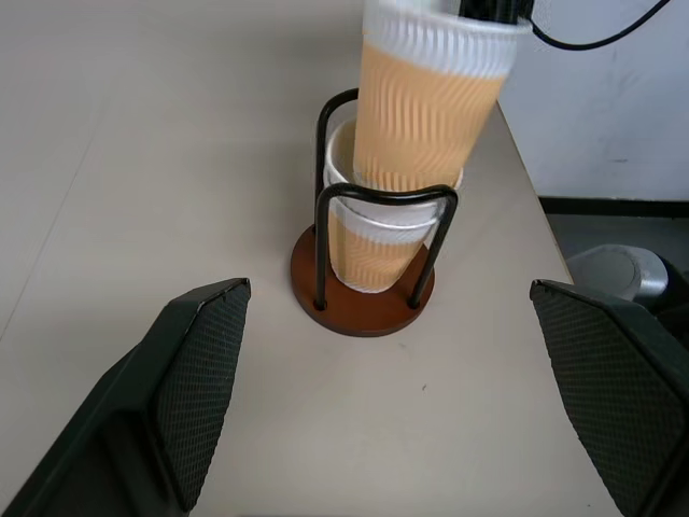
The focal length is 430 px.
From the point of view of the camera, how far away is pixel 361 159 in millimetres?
206

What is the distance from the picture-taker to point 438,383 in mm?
269

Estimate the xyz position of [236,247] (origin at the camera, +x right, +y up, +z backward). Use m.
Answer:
(-0.078, 0.010, -0.309)

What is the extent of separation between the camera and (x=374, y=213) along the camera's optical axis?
0.683 feet

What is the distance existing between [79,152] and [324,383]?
282 mm

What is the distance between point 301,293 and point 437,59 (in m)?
0.18

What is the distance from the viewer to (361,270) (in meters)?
0.26

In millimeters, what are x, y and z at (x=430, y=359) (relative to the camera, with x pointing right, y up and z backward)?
(57, -65, -277)

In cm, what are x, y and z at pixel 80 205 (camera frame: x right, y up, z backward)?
(-20.2, 4.3, -32.2)

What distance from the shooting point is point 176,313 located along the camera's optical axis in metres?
0.08

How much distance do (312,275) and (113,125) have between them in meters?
0.24

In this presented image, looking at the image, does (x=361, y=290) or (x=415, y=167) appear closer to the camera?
(x=415, y=167)

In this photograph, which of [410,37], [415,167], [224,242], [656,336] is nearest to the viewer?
[656,336]

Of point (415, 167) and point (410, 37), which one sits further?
point (415, 167)

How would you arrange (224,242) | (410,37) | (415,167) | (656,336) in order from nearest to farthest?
(656,336) < (410,37) < (415,167) < (224,242)

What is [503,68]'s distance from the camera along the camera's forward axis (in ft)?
0.51

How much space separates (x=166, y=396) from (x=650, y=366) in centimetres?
7.4

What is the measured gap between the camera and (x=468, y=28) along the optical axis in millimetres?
139

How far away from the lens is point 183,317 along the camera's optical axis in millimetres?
74

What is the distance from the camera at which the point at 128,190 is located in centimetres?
33.3

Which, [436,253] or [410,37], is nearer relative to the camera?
[410,37]

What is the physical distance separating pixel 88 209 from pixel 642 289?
511mm

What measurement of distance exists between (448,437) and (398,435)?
0.098ft
